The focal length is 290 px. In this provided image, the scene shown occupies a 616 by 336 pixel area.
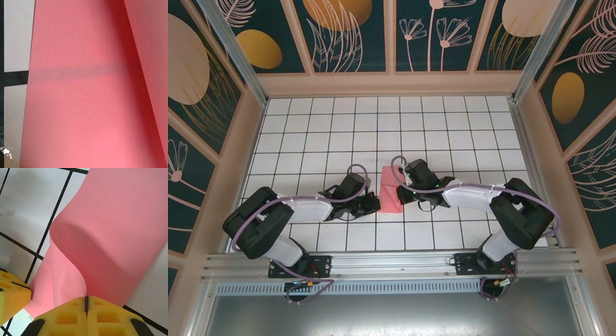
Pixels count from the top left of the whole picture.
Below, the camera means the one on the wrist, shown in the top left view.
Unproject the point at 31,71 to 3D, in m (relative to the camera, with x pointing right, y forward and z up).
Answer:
(-0.015, 0.082, 0.003)

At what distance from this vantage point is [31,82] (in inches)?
3.28

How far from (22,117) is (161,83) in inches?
1.94

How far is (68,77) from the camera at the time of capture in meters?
0.093

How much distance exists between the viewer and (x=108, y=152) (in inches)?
4.53

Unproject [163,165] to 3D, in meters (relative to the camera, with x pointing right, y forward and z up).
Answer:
(0.037, 0.141, -0.038)

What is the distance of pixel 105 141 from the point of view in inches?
4.44

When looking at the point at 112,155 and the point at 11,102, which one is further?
the point at 112,155

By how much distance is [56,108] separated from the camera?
92mm

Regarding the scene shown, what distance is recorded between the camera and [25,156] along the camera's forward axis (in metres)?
0.086

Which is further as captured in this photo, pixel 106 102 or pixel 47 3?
pixel 106 102

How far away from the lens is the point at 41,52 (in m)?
0.084

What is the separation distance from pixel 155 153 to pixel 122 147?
0.078 ft

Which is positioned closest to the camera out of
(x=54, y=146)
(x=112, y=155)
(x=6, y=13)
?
(x=6, y=13)

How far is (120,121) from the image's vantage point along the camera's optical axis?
11.7 cm

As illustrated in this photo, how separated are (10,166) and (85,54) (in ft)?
0.140
